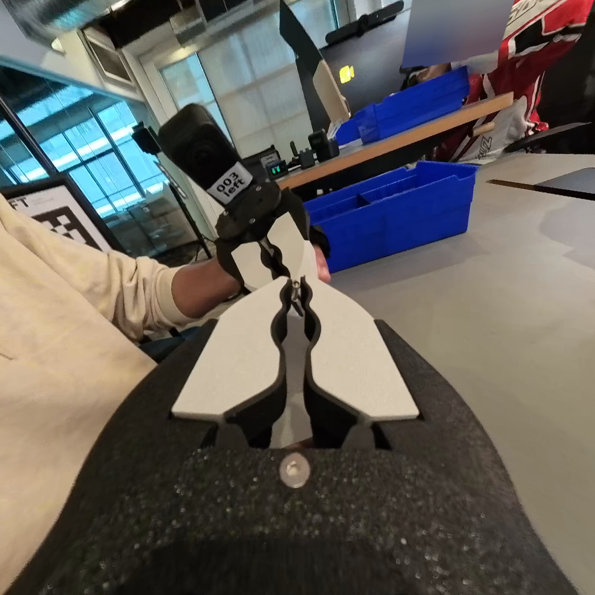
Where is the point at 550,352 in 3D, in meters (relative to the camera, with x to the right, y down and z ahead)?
(0.214, 0.047, 0.211)

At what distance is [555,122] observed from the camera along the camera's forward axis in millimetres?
1083

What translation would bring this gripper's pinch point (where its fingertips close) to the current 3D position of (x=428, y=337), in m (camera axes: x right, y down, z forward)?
(0.141, 0.053, 0.125)

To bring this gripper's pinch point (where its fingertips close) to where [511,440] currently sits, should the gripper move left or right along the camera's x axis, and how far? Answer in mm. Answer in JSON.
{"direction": "right", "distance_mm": 147}

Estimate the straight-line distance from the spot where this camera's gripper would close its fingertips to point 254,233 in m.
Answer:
0.11

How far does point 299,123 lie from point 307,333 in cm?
518.3

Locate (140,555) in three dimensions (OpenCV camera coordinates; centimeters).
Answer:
(-2.5, 4.0, 3.9)

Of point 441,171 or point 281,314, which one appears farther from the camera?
point 441,171

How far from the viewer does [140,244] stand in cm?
422.5

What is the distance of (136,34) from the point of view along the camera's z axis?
3378 millimetres

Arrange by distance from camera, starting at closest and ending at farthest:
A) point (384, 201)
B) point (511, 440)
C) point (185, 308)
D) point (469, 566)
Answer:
point (469, 566) → point (511, 440) → point (384, 201) → point (185, 308)

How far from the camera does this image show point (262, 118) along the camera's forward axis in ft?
14.14

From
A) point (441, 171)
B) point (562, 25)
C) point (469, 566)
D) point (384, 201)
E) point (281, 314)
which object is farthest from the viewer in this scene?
point (562, 25)

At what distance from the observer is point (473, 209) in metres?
0.49

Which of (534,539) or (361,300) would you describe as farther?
(361,300)

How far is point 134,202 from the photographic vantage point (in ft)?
14.10

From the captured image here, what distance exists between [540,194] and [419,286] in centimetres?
33.5

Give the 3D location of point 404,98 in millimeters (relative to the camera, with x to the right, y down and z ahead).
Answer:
(327, -607, 761)

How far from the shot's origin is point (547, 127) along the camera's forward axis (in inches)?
40.02

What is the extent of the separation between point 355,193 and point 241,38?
4.98m

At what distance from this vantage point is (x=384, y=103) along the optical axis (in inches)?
29.91

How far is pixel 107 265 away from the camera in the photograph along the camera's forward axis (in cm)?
41.7

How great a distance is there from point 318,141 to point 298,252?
798 mm

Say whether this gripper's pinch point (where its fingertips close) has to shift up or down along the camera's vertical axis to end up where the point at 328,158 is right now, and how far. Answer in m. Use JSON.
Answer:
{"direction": "up", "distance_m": 0.467}

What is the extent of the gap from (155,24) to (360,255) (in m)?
4.98

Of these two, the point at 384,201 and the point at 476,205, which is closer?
the point at 384,201

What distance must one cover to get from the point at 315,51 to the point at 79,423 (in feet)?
4.44
